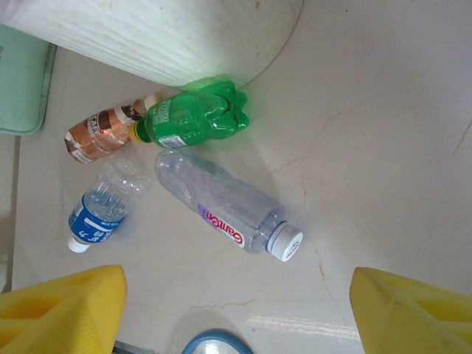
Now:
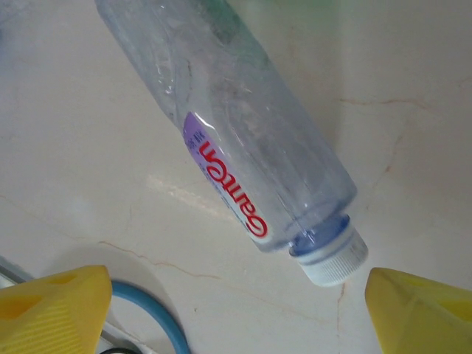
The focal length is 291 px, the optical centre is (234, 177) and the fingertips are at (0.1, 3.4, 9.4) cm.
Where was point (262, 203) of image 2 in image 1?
[235, 226]
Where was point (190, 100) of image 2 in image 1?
[196, 198]
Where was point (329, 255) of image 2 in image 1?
[275, 238]
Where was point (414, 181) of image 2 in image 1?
[319, 192]
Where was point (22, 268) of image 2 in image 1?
[154, 350]
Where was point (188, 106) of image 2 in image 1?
[196, 201]
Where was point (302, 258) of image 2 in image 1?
[268, 248]
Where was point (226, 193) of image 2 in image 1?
[222, 230]
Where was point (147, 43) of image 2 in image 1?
[180, 188]
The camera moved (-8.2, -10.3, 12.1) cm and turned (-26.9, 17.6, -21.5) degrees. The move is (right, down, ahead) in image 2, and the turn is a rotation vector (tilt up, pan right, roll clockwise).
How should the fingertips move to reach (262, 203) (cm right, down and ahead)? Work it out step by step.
In image 1: (235, 226)
Lens distortion: small
With the camera's turn undone = (235, 226) rotated by (26.9, -17.6, 21.5) degrees = (149, 65)
Shift in y = 65 - 203 = -138 px
Pixels from centre = 65 - 177 = -112 px
Depth = (focal length * move down - pixels from centre * move ahead) / shift = (291 * (-10.3) - (-112) * 12.1) / (-138) = (-2997.3 - (-1355.2)) / (-138) = -1642.1 / (-138) = 11.9 cm
Right of the camera = (x - centre x) * depth / focal length = (262 - 234) * 11.9 / 291 = 1.1 cm
Down from the camera = (y - centre y) * depth / focal length = (203 - 177) * 11.9 / 291 = 1.1 cm
Offset = (right, down, depth) - fingertips = (1.1, 1.1, 11.9) - (0.1, 3.4, 9.4) = (1.0, -2.3, 2.5) cm
If I closed now, would that point be between the fingertips? no
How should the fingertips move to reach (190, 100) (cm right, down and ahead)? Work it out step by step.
In image 1: (196, 198)
Lens distortion: small
With the camera's turn undone = (196, 198) rotated by (26.9, -17.6, 21.5) degrees = (113, 13)
Shift in y = 13 - 100 = -87 px
Pixels from centre = 13 - 177 = -164 px
Depth = (focal length * move down - pixels from centre * move ahead) / shift = (291 * (-10.3) - (-164) * 12.1) / (-87) = (-2997.3 - (-1984.4)) / (-87) = -1012.9 / (-87) = 11.6 cm
Right of the camera = (x - centre x) * depth / focal length = (190 - 234) * 11.6 / 291 = -1.8 cm
Down from the camera = (y - centre y) * depth / focal length = (100 - 177) * 11.6 / 291 = -3.1 cm
Offset = (right, down, depth) - fingertips = (-1.8, -3.1, 11.6) - (0.1, 3.4, 9.4) = (-1.9, -6.5, 2.2) cm
If I closed now, would that point be between the fingertips? no
